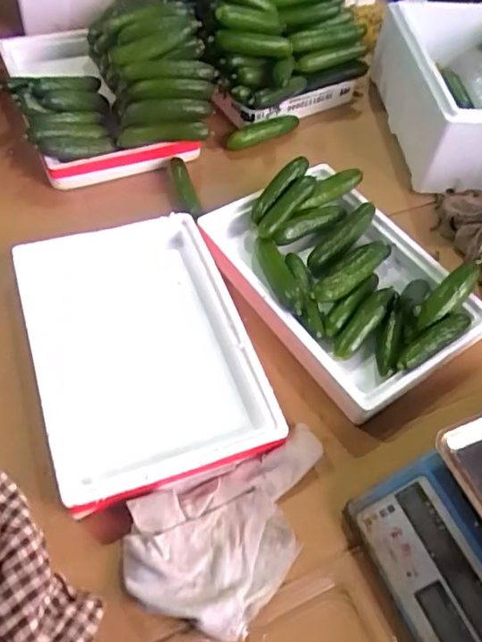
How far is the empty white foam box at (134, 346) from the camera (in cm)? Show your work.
Opposite edges: (84, 232), (175, 481)
Actual size ≈ 32.8 cm
Size in pixels = √((175 - 84)² + (481 - 232)²) = 265 px
Focal length ≈ 560 px
Distance from the camera = focal length · actual size / size in pixels = 560 · 32.8 / 265 = 69.3 cm
